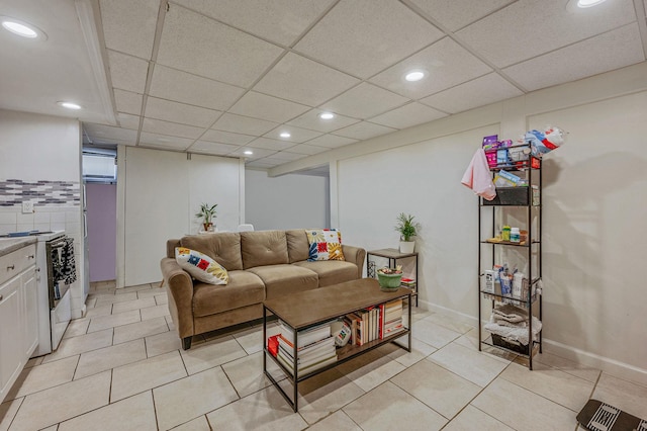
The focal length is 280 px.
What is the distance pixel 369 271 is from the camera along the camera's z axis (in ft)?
13.2

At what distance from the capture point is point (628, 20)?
1.56m

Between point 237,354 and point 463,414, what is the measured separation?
1.78 meters

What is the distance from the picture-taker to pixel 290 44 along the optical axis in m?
1.77

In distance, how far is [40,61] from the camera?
2.00m

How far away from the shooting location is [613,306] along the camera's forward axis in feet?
7.13

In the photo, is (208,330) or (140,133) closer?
(208,330)

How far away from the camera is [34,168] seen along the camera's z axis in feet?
9.99

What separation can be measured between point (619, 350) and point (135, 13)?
13.0ft

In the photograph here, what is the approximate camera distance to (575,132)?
2.33 meters

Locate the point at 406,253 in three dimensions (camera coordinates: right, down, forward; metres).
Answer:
(1.07, 0.49, 3.55)

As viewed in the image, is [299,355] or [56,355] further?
[56,355]

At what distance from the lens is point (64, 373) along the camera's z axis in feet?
7.03

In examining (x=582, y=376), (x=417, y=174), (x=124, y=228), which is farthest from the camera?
(x=124, y=228)

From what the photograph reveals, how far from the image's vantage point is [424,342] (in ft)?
8.68

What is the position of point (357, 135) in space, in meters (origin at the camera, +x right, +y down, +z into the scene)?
(0.49, -1.16, 4.01)

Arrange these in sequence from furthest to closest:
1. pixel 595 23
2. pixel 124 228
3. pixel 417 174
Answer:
pixel 124 228 > pixel 417 174 > pixel 595 23

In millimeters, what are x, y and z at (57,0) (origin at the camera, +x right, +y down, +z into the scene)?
(-1370, -1105, 1424)

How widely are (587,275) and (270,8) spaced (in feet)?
9.99

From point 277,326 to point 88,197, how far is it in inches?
170

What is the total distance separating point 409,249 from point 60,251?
12.5 ft

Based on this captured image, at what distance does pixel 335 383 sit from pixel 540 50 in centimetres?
271

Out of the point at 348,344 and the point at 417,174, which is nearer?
the point at 348,344
